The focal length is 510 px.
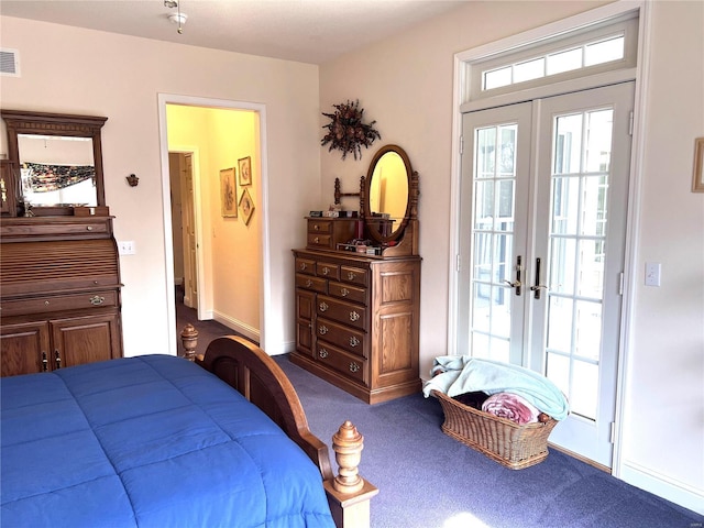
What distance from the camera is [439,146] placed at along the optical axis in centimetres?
362

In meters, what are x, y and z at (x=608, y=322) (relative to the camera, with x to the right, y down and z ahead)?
(1.36, 0.31, 2.71)

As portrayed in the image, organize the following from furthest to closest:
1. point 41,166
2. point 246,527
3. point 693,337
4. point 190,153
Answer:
point 190,153, point 41,166, point 693,337, point 246,527

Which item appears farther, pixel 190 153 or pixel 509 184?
pixel 190 153

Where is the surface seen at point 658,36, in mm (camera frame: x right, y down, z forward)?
(1436, -1065, 2404)

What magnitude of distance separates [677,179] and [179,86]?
11.7 feet

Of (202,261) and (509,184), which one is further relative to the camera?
(202,261)

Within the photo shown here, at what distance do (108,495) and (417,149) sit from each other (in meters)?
3.09

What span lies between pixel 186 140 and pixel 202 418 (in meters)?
4.92

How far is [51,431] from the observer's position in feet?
5.37

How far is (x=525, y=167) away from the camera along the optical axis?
121 inches

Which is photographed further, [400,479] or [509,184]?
[509,184]

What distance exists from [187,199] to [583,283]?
5291mm

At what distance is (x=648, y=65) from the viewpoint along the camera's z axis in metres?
2.44

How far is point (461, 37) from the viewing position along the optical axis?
339cm

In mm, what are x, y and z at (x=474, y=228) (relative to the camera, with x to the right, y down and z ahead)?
(821, -239, 3436)

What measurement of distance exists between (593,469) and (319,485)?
193 cm

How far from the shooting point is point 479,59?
334 cm

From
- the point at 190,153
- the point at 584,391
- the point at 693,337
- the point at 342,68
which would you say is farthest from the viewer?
the point at 190,153

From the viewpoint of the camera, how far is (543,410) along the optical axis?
9.12 ft

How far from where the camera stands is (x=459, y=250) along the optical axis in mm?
3541

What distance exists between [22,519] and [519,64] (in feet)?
10.5

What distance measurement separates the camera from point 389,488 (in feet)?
8.55
